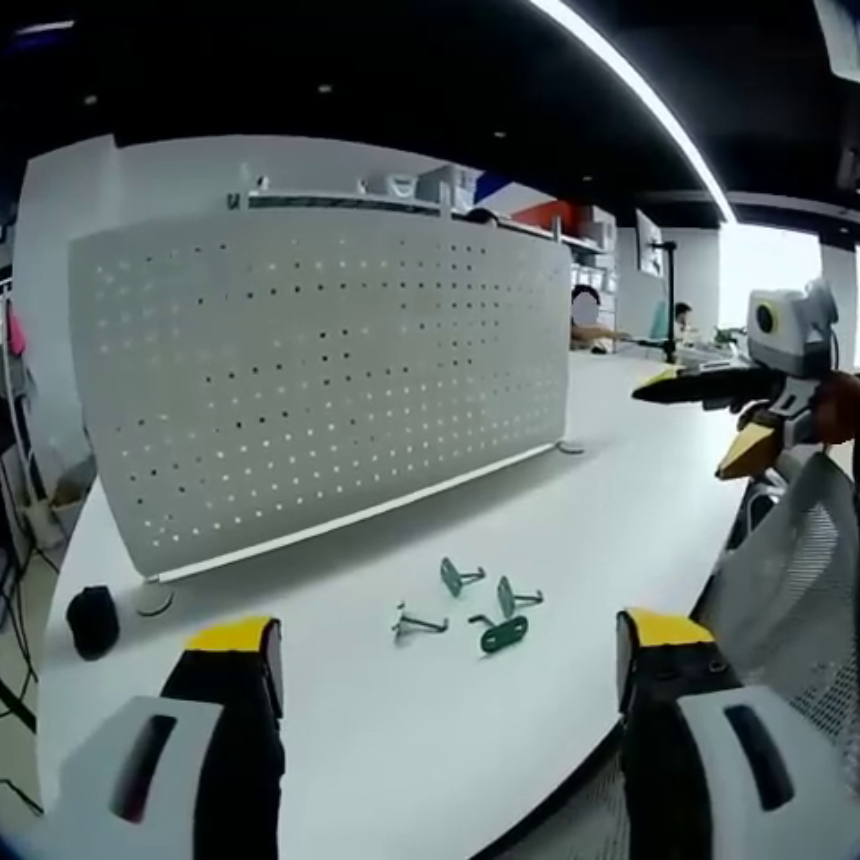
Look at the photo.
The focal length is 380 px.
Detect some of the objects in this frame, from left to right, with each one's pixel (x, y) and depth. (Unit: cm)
1. white pegboard: [251, 378], 34.5 cm
2. green metal hook: [405, 622], 30.9 cm
3. green metal hook: [455, 581], 34.0 cm
4. green metal hook: [495, 638], 27.4 cm
5. green metal hook: [509, 601], 31.1 cm
6. computer monitor: [649, 257], 183.5 cm

